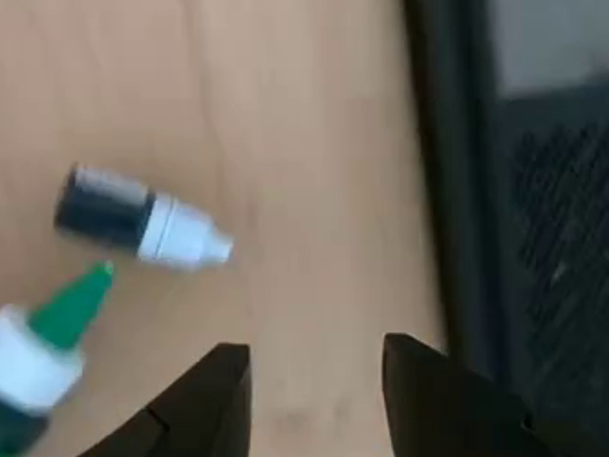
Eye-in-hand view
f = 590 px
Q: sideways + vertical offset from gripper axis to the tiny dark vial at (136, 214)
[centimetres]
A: left by 4.2, up by 1.4
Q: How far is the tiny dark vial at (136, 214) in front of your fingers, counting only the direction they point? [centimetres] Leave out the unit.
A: 4.7
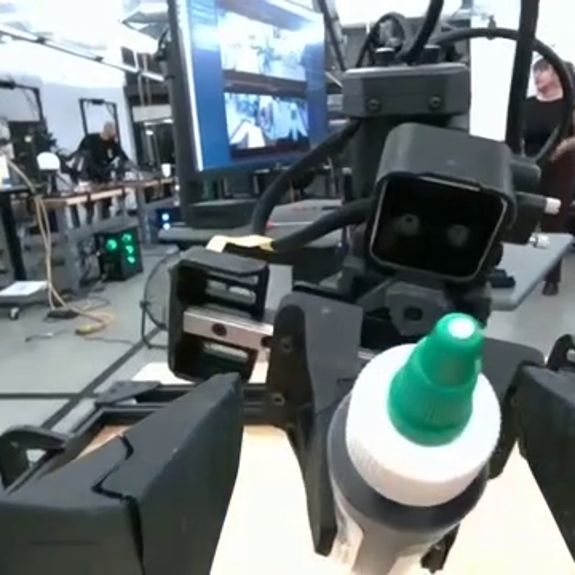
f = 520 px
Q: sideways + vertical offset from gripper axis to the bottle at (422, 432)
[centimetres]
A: right by 0.8, down by 0.3
